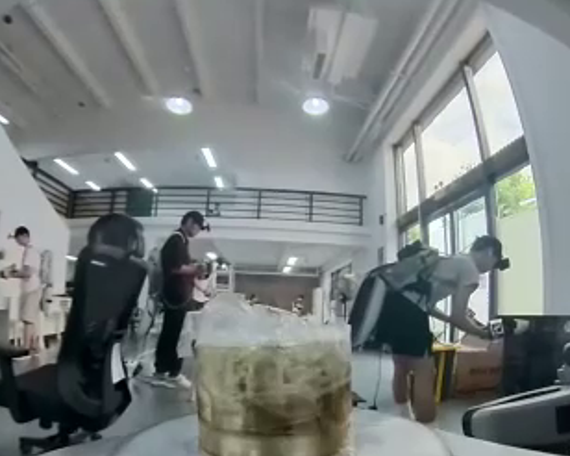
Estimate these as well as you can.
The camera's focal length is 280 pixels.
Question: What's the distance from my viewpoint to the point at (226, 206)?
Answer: 636.8 cm

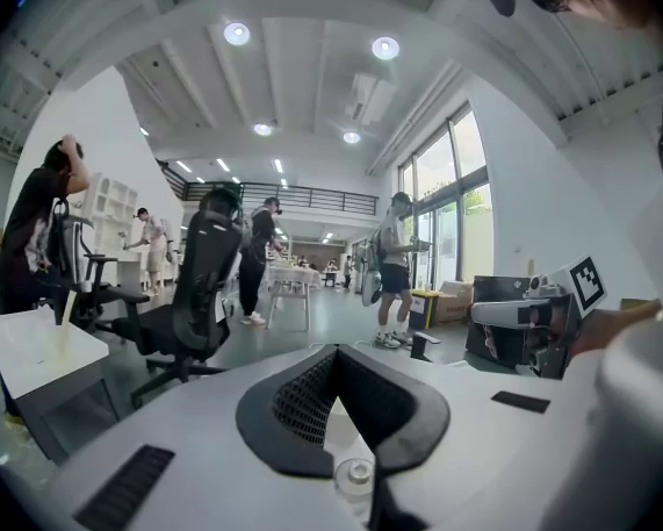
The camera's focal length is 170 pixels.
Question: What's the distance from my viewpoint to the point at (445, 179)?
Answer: 330.2 cm

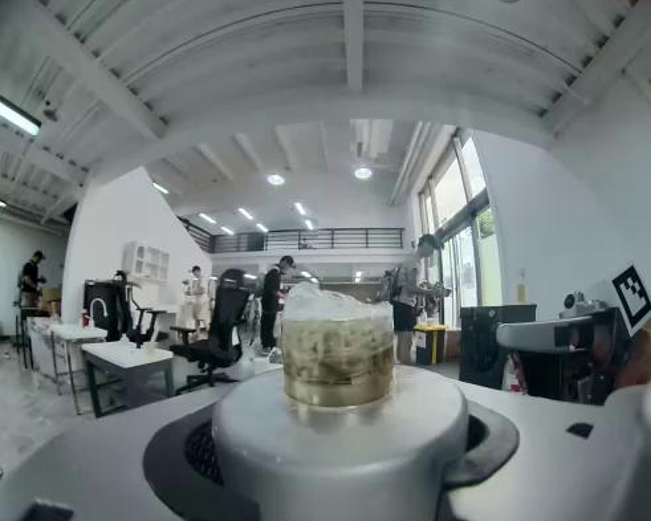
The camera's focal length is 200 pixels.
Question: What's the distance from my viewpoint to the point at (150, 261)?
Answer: 334.6 cm

